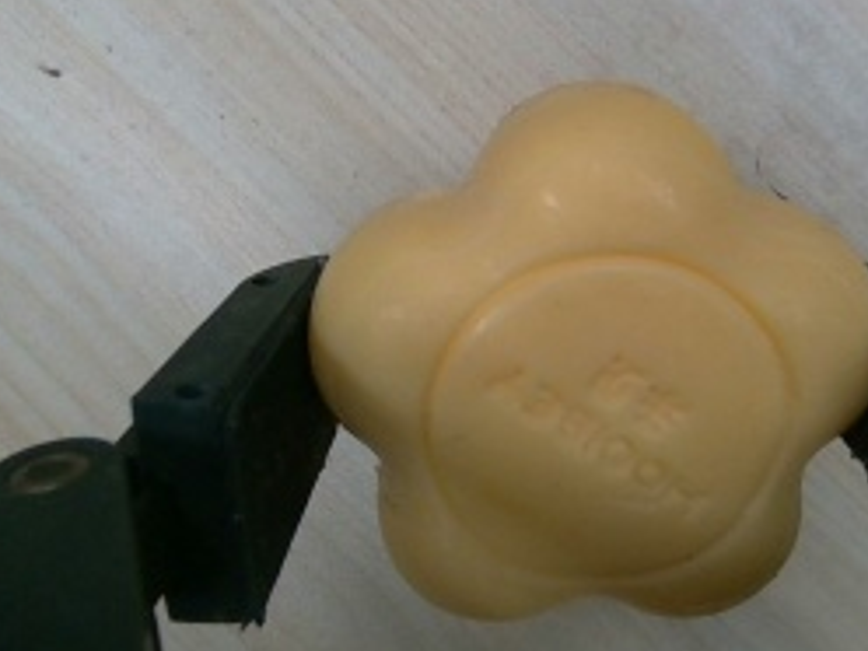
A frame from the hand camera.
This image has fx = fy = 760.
[INFO] the yellow flower-shaped soap near (603, 327) width, estimated: 5.3 cm
[INFO] the yellow flower-shaped soap near (603, 327) distance to camera: 6.9 cm
